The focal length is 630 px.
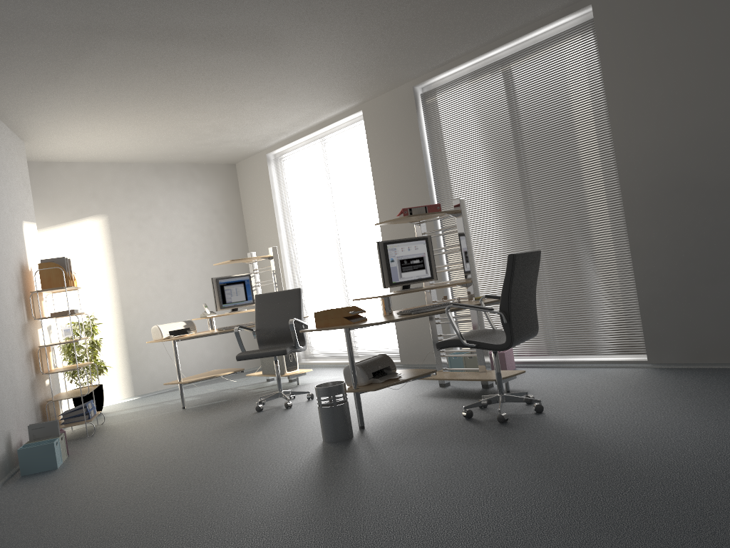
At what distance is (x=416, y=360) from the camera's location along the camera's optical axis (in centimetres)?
692

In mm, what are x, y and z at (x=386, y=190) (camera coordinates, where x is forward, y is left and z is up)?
(6990, -233, 926)

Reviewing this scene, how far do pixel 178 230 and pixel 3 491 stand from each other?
4791 mm

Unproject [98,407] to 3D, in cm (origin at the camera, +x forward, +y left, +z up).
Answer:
(702, 296, -148)

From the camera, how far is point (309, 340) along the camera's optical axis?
8.49 meters

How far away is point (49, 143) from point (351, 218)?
3.40m

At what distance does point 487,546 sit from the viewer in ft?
7.52

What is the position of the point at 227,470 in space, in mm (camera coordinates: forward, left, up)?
(3864, 843, -1200)

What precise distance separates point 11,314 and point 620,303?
505 cm

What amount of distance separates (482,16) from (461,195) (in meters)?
1.77

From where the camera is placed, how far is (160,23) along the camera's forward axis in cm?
438

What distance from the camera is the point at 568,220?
5.48m

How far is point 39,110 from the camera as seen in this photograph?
572 centimetres

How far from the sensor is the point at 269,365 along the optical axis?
7.10 meters

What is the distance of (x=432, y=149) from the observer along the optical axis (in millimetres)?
6523

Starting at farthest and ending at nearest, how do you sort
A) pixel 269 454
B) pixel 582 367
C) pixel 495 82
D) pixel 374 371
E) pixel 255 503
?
1. pixel 495 82
2. pixel 582 367
3. pixel 374 371
4. pixel 269 454
5. pixel 255 503

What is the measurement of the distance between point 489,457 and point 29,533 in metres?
2.40

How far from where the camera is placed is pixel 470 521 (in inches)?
99.9

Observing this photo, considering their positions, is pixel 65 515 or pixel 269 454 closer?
pixel 65 515

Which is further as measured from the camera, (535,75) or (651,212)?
(535,75)

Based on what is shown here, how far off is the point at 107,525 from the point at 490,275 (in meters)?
4.09

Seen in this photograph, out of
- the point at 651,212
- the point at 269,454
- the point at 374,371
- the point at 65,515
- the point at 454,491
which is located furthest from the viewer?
the point at 651,212

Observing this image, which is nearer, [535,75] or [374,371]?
[374,371]
